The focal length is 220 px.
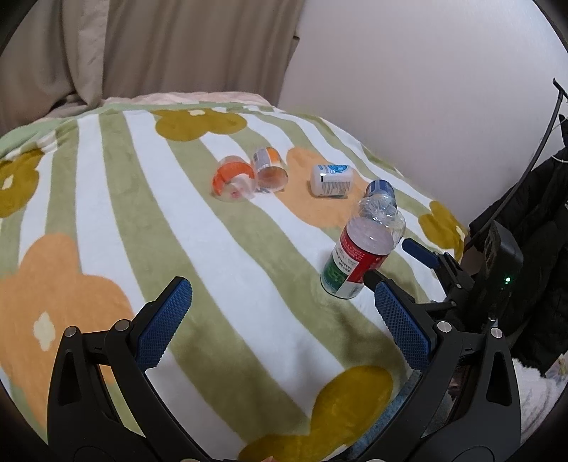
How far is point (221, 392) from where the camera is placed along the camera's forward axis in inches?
6.04

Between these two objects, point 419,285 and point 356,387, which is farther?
point 419,285

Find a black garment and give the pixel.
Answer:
(533, 220)

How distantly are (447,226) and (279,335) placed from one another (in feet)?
1.716

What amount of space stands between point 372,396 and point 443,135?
0.759 meters

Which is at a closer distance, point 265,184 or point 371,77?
point 265,184

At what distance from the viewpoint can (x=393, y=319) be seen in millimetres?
87

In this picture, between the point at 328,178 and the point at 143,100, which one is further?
the point at 143,100

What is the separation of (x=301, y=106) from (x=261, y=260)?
3.128 feet

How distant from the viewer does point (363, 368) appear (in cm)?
21.1

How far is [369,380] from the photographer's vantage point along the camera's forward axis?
0.652ft

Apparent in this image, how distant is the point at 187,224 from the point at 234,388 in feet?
0.731

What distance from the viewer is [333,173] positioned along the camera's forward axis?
0.421m

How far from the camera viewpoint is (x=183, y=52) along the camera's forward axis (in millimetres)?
652

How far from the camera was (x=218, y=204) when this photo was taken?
343 mm

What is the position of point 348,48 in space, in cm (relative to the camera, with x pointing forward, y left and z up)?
(70.0, -27.4, 74.2)

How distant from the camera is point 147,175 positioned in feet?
1.095

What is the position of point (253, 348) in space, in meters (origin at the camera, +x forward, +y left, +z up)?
(0.198, 0.033, -0.132)

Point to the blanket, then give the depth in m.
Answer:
(159, 231), 0.268 m
